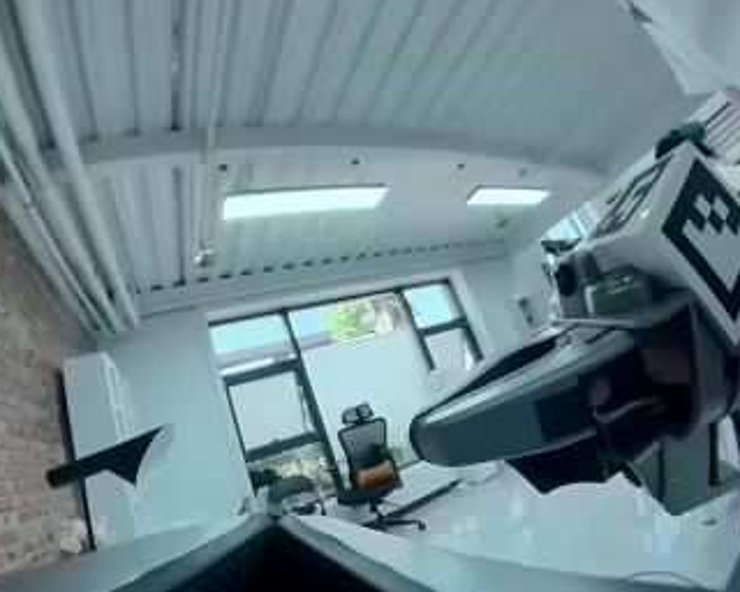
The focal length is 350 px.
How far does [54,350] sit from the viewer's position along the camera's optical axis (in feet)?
5.01

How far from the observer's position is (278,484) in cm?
282.5

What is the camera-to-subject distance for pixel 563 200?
5.06 metres

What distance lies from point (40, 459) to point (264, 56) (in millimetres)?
2327

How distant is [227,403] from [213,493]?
2.848 feet

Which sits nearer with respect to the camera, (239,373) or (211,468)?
(211,468)

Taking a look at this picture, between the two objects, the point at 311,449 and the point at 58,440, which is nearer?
the point at 58,440

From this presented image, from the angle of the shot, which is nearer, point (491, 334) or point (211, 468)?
point (211, 468)

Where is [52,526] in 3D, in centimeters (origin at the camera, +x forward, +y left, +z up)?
(88.0, 130.7, -99.1)

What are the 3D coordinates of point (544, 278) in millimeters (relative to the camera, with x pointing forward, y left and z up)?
(5674, -2788, 310)

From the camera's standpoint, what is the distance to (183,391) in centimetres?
284.9

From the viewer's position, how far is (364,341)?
430.7cm

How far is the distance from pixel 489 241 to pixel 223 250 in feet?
13.28

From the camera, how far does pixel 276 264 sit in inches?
148.54

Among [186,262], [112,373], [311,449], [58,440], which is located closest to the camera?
[58,440]

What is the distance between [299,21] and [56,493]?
268.0 cm

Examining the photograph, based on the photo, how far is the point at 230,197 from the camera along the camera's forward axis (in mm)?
1964

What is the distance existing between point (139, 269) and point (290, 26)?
234.7 cm

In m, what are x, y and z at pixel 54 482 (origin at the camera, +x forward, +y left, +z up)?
(0.458, 0.630, -0.382)

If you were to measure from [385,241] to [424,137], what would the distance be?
67.32 inches

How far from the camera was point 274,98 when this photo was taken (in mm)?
1921

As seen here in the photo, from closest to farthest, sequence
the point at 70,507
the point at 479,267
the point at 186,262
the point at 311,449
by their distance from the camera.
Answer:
the point at 70,507 < the point at 186,262 < the point at 311,449 < the point at 479,267

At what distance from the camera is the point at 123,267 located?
253.5 centimetres
